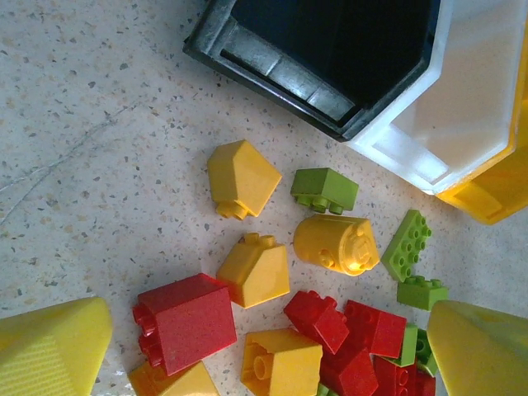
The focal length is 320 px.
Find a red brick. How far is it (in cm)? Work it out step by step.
Location: (184, 317)
Opposite edges: (138, 340), (231, 308)
Apparent size = sqrt((231 - 138)^2 + (340 - 308)^2) = 98 px
Physical size: about 4.8 cm
Depth = focal length * physical size / apparent size = 320 * 4.8 / 98 = 15.7 cm
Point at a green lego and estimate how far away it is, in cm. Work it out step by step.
Location: (322, 189)
Opposite edges: (294, 181), (355, 199)
Apparent size = sqrt((355 - 294)^2 + (199 - 181)^2) = 64 px
Physical size: about 4.3 cm
Depth = focal length * physical size / apparent size = 320 * 4.3 / 64 = 21.5 cm
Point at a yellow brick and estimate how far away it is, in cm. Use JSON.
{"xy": [253, 270], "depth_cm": 17.4}
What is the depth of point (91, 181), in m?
0.16
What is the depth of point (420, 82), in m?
0.19
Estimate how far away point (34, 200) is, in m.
0.14
